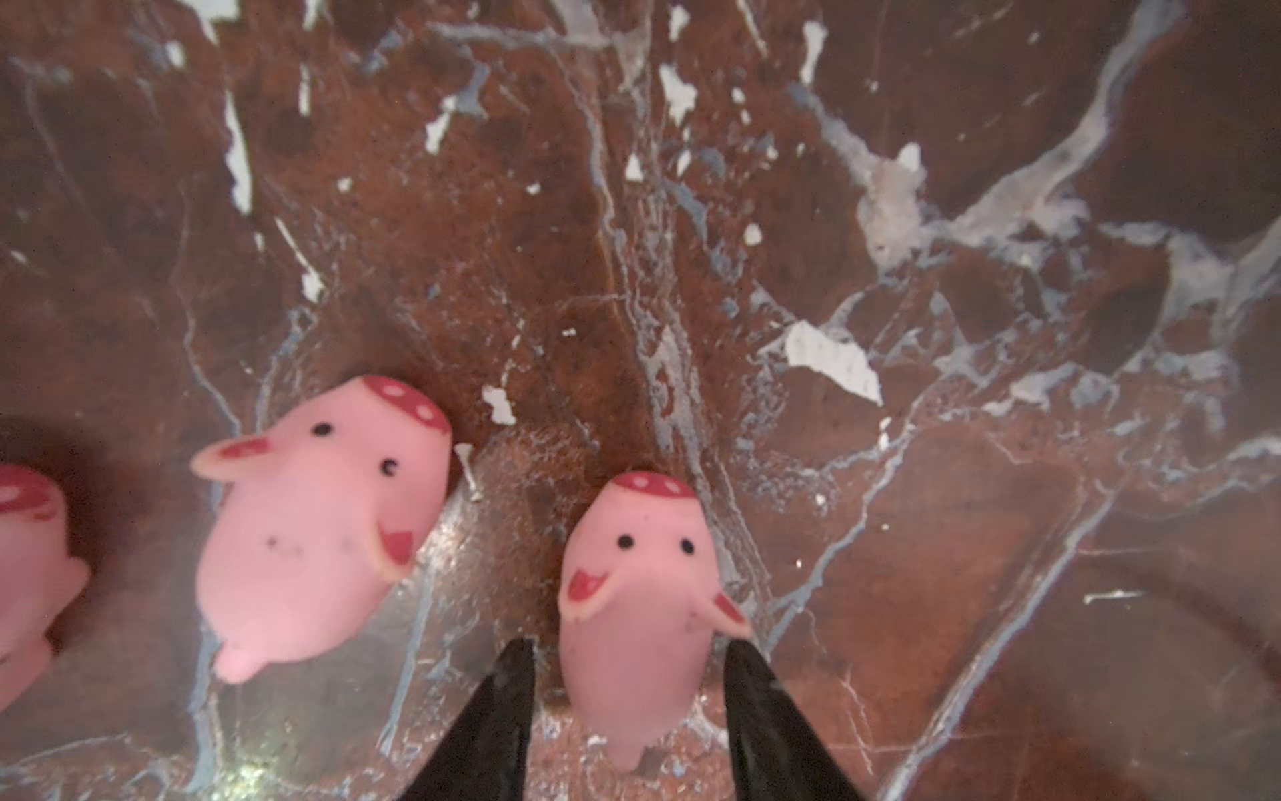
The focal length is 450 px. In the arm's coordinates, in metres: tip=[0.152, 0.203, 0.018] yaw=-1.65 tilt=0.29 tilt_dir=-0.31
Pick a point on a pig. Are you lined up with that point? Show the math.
Pig: pixel (634, 589)
Going straight down, the gripper lands at: (618, 661)
Gap right in the image ~ 0.002 m
Gap up in the image ~ 0.020 m
Image right, in the arm's axes = (cos(yaw), sin(yaw)) = (cos(-1.65), sin(-1.65)) = (-0.079, -0.997)
Image up, in the arm's axes = (-sin(yaw), cos(yaw)) = (0.997, -0.079)
Move = gap right * image right + gap up * image up = 0.002 * (-0.079, -0.997) + 0.020 * (0.997, -0.079) = (0.020, -0.004) m
Target = tip + move = (0.152, 0.203) + (0.020, -0.004) = (0.172, 0.199) m
Distance to move = sqrt(0.020**2 + (-0.004)**2) = 0.02040 m
Lined up (within 0.02 m)? 0.02040 >= 0.02, so no
